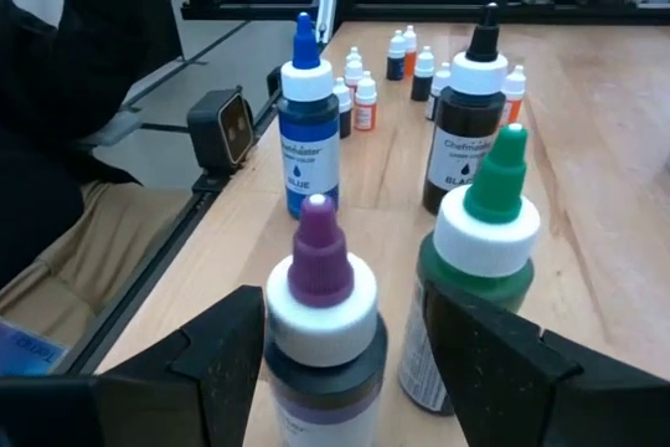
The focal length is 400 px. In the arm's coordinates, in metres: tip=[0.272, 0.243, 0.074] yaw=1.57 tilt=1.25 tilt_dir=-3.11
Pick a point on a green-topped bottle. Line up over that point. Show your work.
Green-topped bottle: at (474, 252)
Where the gripper would land: (345, 293)
Offset right in the picture ~ 0.036 m
Offset up in the picture ~ 0.009 m
Picture right, in the arm's axes = (cos(yaw), sin(yaw)) = (cos(1.57), sin(1.57)) = (0.001, 1.000)
Picture up, in the arm's axes = (-sin(yaw), cos(yaw)) = (-1.000, 0.001)
Move = offset right * picture right + offset up * picture up = 0.036 * (0.001, 1.000) + 0.009 * (-1.000, 0.001) = (-0.009, 0.036) m
Goal = tip + move = (0.272, 0.243) + (-0.009, 0.036) = (0.263, 0.279) m
Length of the move = sqrt((-0.009)**2 + 0.036**2) = 0.037 m
Lined up before the move (within 0.02 m)? 0.037 >= 0.02, so no
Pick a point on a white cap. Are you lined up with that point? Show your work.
White cap: at (424, 62)
Where the gripper would land: (345, 293)
Offset right in the picture ~ 0.093 m
Offset up in the picture ~ 0.312 m
Picture right, in the arm's axes = (cos(yaw), sin(yaw)) = (cos(1.57), sin(1.57)) = (0.001, 1.000)
Picture up, in the arm's axes = (-sin(yaw), cos(yaw)) = (-1.000, 0.001)
Move = offset right * picture right + offset up * picture up = 0.093 * (0.001, 1.000) + 0.312 * (-1.000, 0.001) = (-0.312, 0.093) m
Goal = tip + move = (0.272, 0.243) + (-0.312, 0.093) = (-0.040, 0.336) m
Length of the move = sqrt((-0.312)**2 + 0.093**2) = 0.326 m
Lined up (within 0.02 m)? 0.326 >= 0.02, so no
